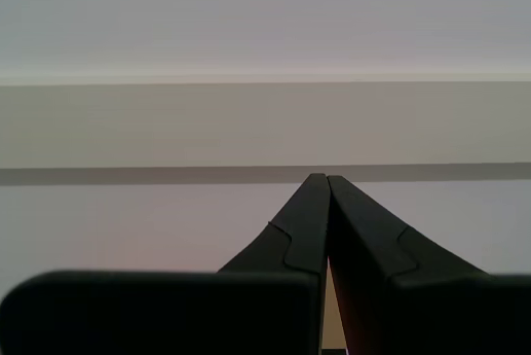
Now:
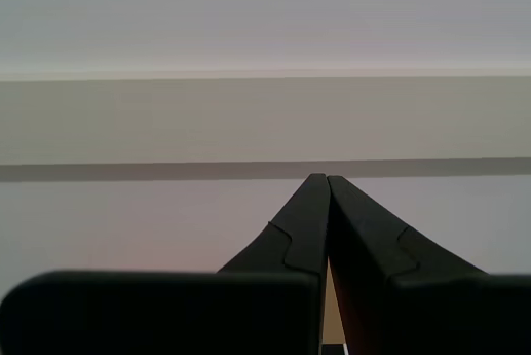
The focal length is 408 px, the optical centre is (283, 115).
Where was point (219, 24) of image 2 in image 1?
out of view
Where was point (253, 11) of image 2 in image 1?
out of view
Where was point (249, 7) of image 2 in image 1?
out of view
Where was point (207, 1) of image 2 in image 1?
out of view
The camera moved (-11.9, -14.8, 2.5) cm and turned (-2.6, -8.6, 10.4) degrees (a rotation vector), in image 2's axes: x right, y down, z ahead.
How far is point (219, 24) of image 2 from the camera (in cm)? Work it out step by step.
Same point in image 1: out of view, so can't triangulate
Depth by eye ≈ 20.4 cm
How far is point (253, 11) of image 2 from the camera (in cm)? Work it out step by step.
Same point in image 1: out of view, so can't triangulate
Depth by eye ≈ 20.1 cm
